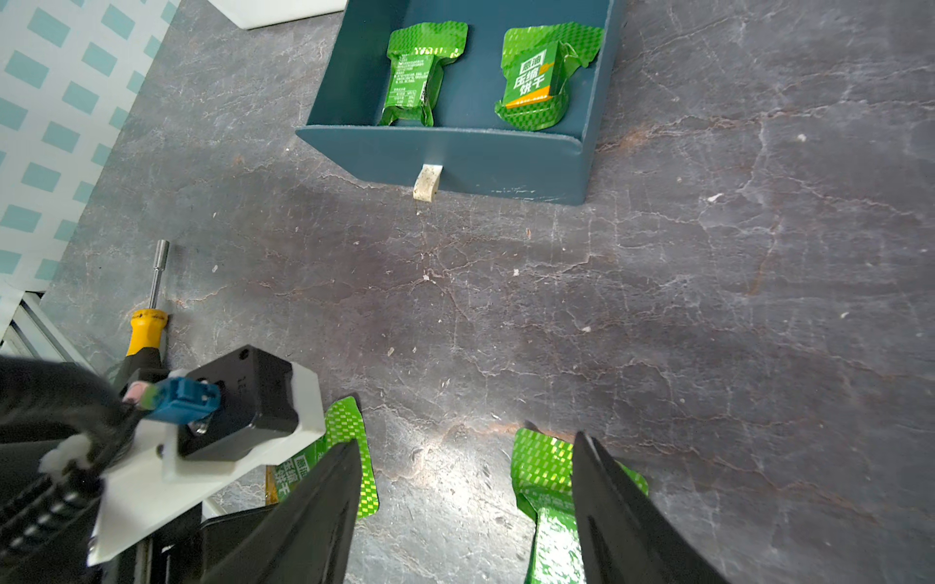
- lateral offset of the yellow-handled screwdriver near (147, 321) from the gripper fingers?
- left by 12 inches
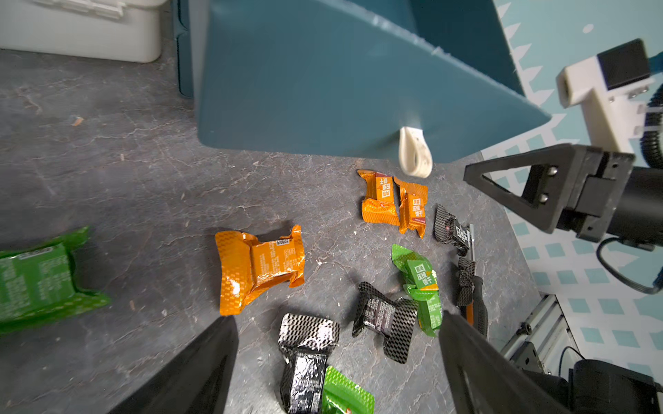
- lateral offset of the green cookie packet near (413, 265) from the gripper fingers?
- right by 4 inches
